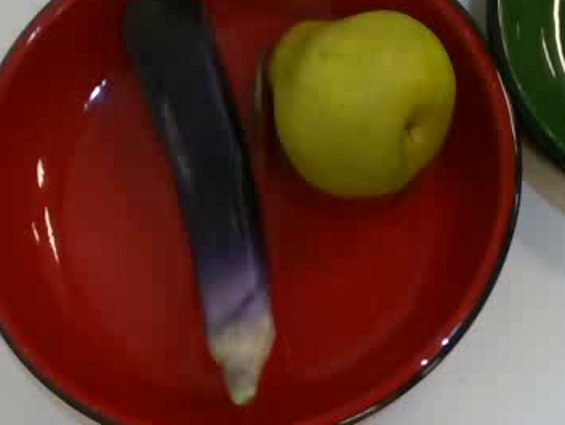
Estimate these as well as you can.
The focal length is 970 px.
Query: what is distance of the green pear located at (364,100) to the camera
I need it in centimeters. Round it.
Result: approx. 38 centimeters
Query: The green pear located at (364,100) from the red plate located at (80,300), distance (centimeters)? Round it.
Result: approx. 16 centimeters
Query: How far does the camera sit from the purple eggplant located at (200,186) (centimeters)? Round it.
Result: approx. 41 centimeters
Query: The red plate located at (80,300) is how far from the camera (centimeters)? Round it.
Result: approx. 44 centimeters
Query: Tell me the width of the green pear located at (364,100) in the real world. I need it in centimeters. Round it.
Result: approx. 8 centimeters
